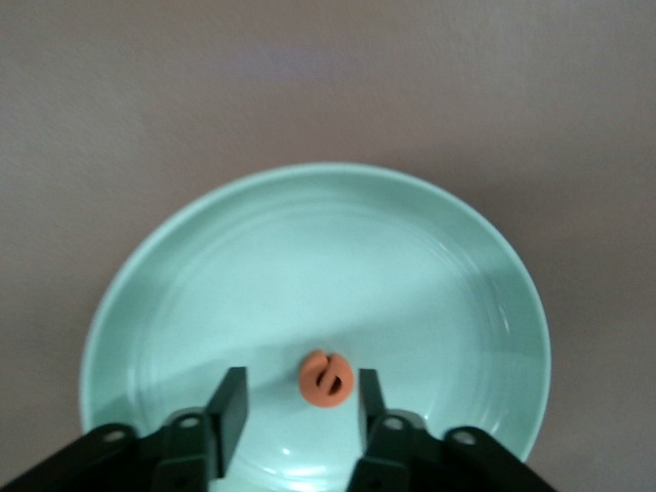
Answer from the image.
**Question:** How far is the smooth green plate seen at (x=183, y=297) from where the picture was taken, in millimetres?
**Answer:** 167 mm.

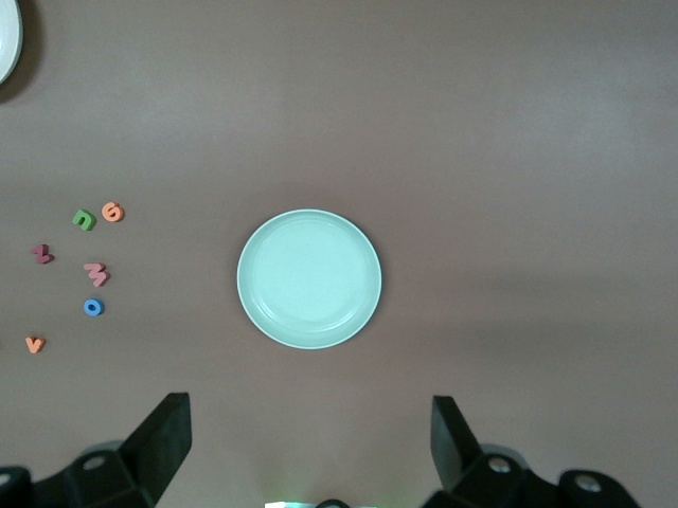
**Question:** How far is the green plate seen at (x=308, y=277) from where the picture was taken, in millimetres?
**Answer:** 582 mm.

